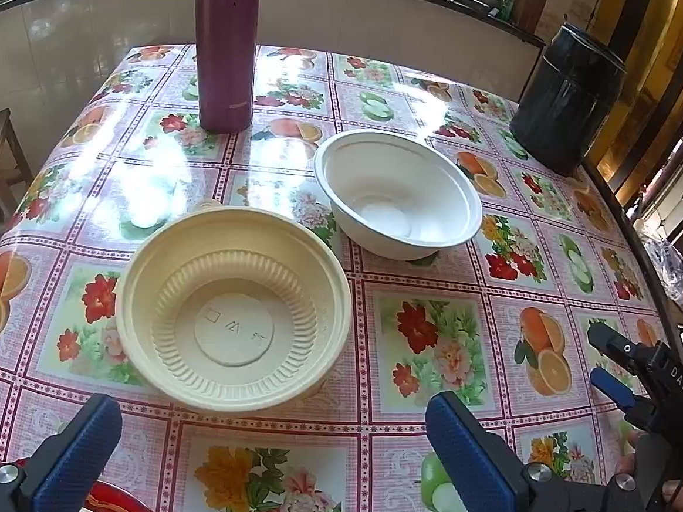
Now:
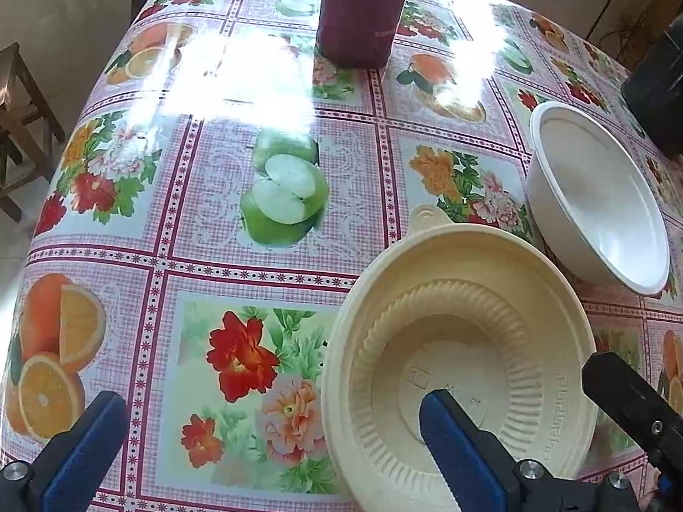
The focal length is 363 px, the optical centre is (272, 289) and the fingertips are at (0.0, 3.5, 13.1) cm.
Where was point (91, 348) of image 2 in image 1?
[19, 288]
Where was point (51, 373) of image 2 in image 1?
out of view
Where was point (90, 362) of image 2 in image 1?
[16, 295]
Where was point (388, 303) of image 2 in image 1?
[185, 264]
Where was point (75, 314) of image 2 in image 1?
[15, 270]
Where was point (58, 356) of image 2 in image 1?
[0, 292]
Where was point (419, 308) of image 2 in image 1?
[213, 271]
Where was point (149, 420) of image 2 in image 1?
[42, 330]
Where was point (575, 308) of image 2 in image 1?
[330, 261]
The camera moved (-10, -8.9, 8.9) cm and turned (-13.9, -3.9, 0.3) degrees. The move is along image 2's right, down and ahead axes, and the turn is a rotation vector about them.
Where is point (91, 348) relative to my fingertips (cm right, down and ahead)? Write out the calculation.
In image 1: (19, 288)
Lens distortion: large, but it mostly cancels out here
Without the rotation = (19, 288) rotated by (13.9, 3.9, -0.3) degrees = (47, 201)
Shift in y = 201 - 348 = -147 px
Pixels from centre = 201 - 289 = -88 px
Depth = (focal length * move down - pixels from centre * move ahead) / shift = (363 * (-8.9) - (-88) * 8.9) / (-147) = (-3230.7 - (-783.2)) / (-147) = -2447.5 / (-147) = 16.6 cm
Right of the camera ≈ -9.1 cm
Down from the camera ≈ 3.0 cm
Offset = (right, down, depth) - fingertips = (-9.1, 3.0, 16.6) - (0.0, 3.5, 13.1) = (-9.1, -0.5, 3.5) cm
Is that point where the fingertips would close? no
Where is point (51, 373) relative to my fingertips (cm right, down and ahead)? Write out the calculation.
In image 1: out of view, so can't triangulate
Estimated depth ≈ 15.7 cm
Right of the camera ≈ -11.3 cm
Down from the camera ≈ 4.3 cm
Offset = (right, down, depth) - fingertips = (-11.3, 4.3, 15.7) - (0.0, 3.5, 13.1) = (-11.3, 0.8, 2.6) cm
Is that point where the fingertips would close? no
